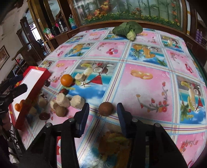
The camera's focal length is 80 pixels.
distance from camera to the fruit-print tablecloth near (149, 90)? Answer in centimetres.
13.9 centimetres, roughly.
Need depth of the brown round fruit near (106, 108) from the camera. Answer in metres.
0.121 metres.
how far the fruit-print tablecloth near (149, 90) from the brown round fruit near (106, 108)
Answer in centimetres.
They're about 9.2 centimetres apart.
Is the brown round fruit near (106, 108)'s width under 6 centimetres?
yes
